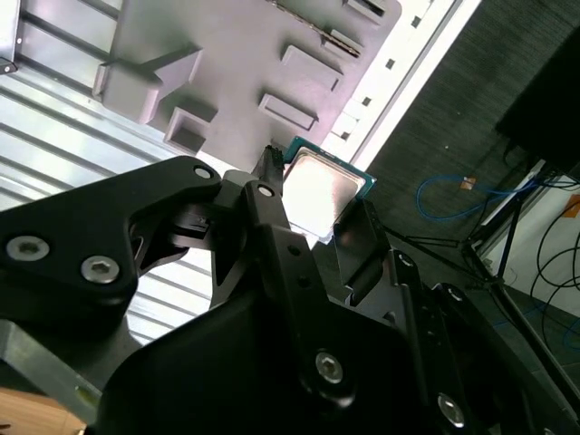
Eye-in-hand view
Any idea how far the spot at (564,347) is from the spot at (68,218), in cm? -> Somewhere around 208.4 cm.
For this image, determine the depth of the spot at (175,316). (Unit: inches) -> Depth: 19.9 in.
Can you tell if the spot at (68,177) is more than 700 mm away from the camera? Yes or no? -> no
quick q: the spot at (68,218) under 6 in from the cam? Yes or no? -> yes
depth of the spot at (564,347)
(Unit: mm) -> Its depth is about 1600 mm.
